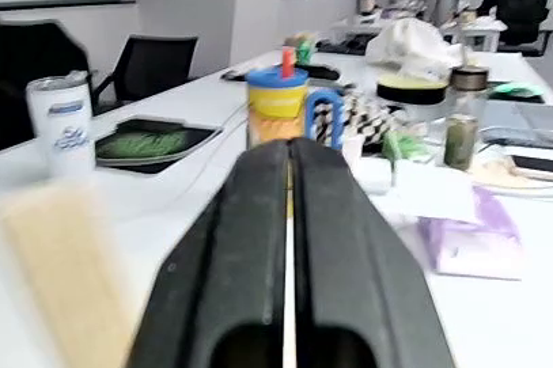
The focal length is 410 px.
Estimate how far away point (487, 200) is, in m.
0.511
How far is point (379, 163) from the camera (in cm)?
71.3
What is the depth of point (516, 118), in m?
0.989
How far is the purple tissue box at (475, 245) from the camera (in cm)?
47.4
